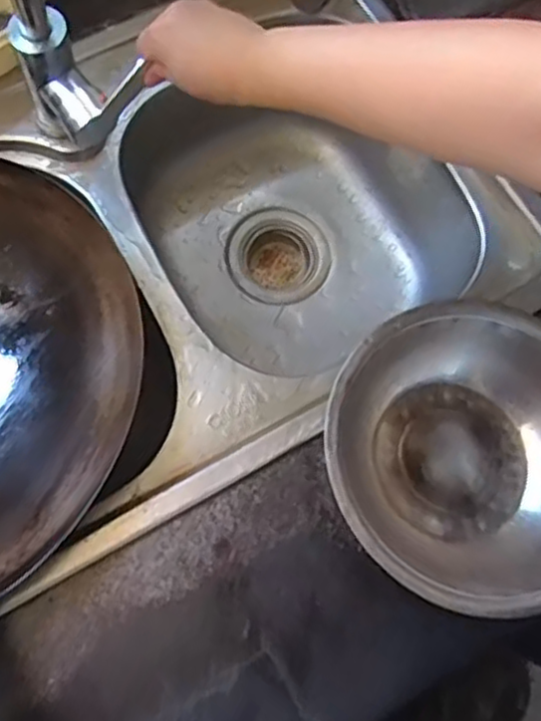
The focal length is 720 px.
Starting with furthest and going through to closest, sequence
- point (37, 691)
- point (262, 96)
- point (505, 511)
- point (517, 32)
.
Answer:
point (505, 511), point (37, 691), point (262, 96), point (517, 32)

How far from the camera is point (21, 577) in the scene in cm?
50.2

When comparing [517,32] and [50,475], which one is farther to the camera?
[50,475]

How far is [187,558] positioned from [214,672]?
76 mm

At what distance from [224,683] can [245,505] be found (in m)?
0.118

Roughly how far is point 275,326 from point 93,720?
0.396 meters

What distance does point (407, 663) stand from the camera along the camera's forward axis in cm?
53.3

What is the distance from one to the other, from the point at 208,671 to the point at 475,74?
1.371 ft

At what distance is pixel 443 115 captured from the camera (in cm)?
38.3

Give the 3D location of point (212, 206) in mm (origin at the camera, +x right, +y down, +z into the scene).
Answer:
(-65, -172, 786)

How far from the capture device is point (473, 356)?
21.74 inches

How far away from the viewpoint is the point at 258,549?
0.542 meters

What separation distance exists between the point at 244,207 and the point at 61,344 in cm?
27.9

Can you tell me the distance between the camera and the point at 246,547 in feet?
1.776

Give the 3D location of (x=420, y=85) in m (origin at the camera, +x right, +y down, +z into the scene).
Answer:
(0.081, -0.149, 0.384)

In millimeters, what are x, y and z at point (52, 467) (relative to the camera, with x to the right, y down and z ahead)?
(-174, 84, 572)

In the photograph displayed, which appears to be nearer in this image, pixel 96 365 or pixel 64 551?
pixel 64 551

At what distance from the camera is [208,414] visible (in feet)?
1.896

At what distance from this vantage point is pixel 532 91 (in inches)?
13.67

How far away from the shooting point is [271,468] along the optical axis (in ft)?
1.825

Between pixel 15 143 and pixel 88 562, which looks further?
pixel 15 143

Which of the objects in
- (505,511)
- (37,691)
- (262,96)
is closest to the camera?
(262,96)

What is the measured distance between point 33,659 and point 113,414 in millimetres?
177
